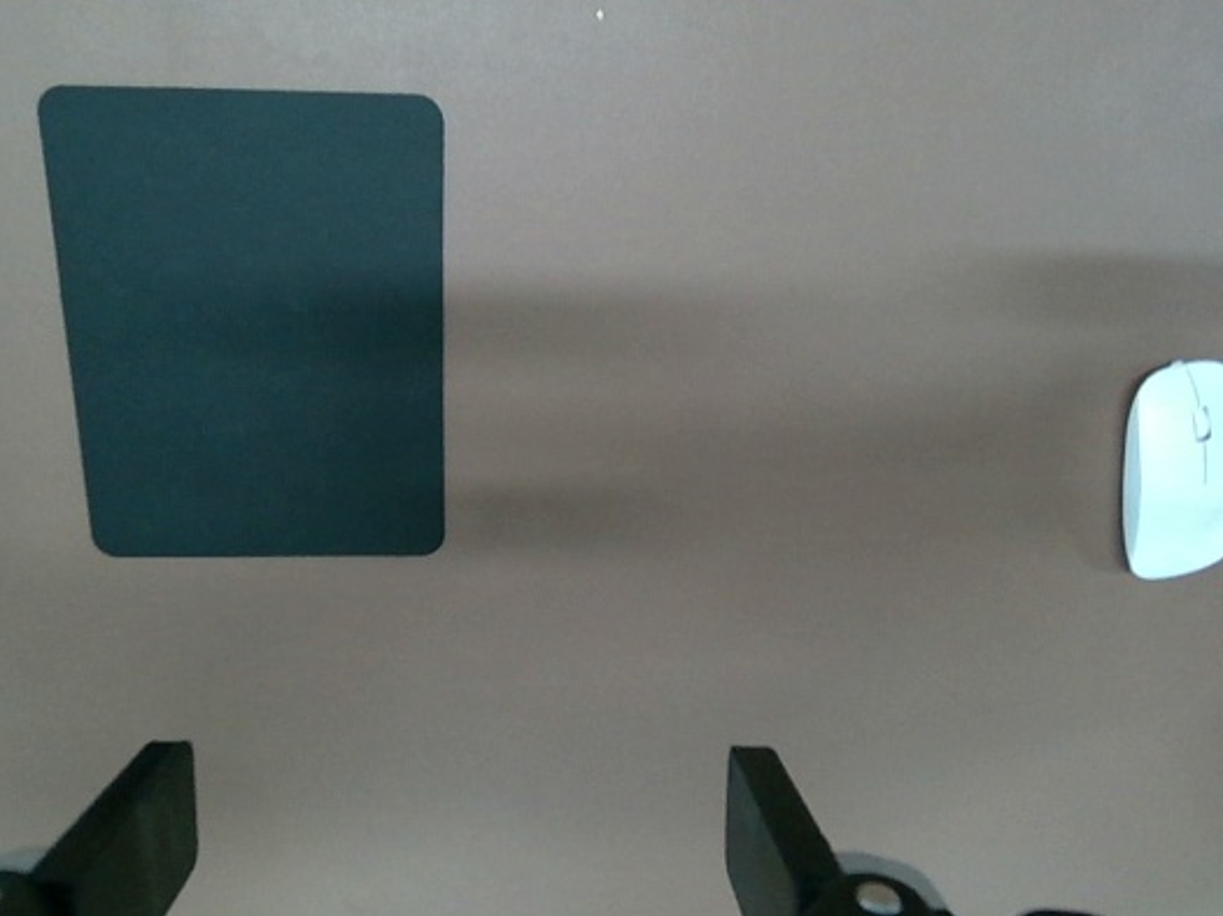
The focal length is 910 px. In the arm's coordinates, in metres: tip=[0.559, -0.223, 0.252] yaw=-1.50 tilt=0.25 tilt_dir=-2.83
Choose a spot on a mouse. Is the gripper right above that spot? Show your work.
Mouse: pixel (1193, 439)
Where the gripper would land: (460, 376)
Error right in the picture ~ 0.345 m
Error up in the picture ~ -0.039 m
Picture right, in the arm's axes = (cos(yaw), sin(yaw)) = (cos(-1.50), sin(-1.50)) = (0.071, -0.997)
Picture up, in the arm's axes = (-sin(yaw), cos(yaw)) = (0.997, 0.071)
Move = error right * picture right + error up * picture up = 0.345 * (0.071, -0.997) + (-0.039) * (0.997, 0.071) = (-0.014, -0.347) m
Target = tip + move = (0.559, -0.223) + (-0.014, -0.347) = (0.545, -0.570) m
Length of the move = sqrt((-0.014)**2 + (-0.347)**2) = 0.347 m
Lined up (within 0.02 m)? 0.347 >= 0.02, so no
